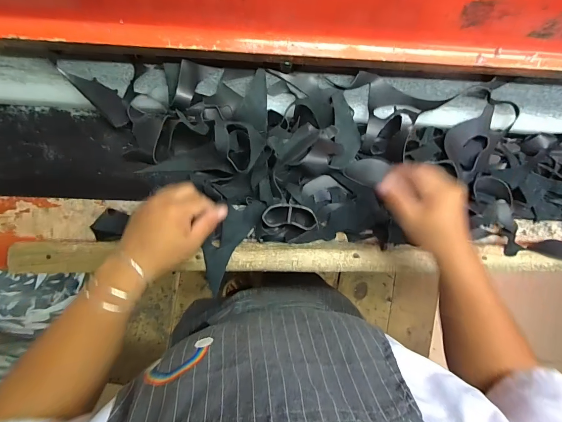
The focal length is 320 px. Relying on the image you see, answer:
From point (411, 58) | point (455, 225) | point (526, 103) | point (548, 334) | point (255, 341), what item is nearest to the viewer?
point (255, 341)

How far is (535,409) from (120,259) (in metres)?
0.404

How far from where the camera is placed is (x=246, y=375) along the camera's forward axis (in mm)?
249

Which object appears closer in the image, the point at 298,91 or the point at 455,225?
the point at 455,225

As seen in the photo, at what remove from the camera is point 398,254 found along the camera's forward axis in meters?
0.480

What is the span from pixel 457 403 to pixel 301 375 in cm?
11.6

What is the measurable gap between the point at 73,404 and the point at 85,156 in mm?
332

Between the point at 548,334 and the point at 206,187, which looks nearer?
the point at 206,187

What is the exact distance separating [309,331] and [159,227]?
0.620ft

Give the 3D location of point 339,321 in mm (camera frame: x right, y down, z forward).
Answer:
(57, 108, 316)

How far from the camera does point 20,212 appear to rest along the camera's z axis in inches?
17.84

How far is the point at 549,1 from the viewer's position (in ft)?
1.159

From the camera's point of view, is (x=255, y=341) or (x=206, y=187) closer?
(x=255, y=341)

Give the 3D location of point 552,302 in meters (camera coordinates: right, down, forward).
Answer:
(1.422, 0.480, 1.684)

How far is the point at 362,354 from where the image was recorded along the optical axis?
10.95 inches

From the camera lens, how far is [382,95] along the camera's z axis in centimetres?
50.2

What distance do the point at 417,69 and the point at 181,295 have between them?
46.25 inches

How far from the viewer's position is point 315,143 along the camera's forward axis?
1.488 ft

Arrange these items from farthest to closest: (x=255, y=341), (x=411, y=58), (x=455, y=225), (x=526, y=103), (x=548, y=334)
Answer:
1. (x=548, y=334)
2. (x=526, y=103)
3. (x=411, y=58)
4. (x=455, y=225)
5. (x=255, y=341)

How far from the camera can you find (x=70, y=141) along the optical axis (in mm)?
483

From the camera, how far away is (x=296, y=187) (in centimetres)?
48.6

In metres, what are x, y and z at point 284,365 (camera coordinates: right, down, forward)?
(0.003, 0.123, 0.257)

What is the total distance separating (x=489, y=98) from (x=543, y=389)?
418mm
